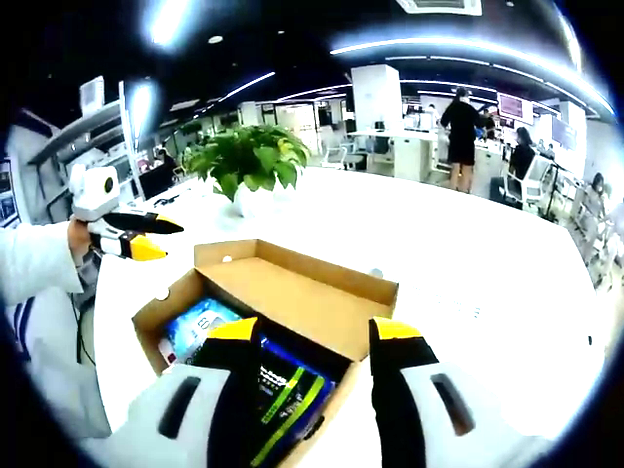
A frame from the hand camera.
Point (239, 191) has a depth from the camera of 0.597 meters.
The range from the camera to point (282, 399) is 0.142 meters.
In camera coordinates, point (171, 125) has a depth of 4.605 meters.
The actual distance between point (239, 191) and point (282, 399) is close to 0.569 meters.
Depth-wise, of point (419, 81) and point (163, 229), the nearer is point (163, 229).
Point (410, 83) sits 4.576 meters from the camera.
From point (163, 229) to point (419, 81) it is 6.862 meters.
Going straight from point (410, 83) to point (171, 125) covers 7.490 meters.
